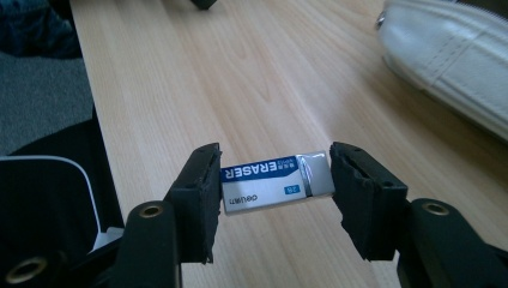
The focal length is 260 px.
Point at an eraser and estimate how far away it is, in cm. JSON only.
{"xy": [276, 180], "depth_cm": 8.7}
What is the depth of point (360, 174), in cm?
7.7
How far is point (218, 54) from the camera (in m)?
0.225
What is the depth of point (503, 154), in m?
0.182
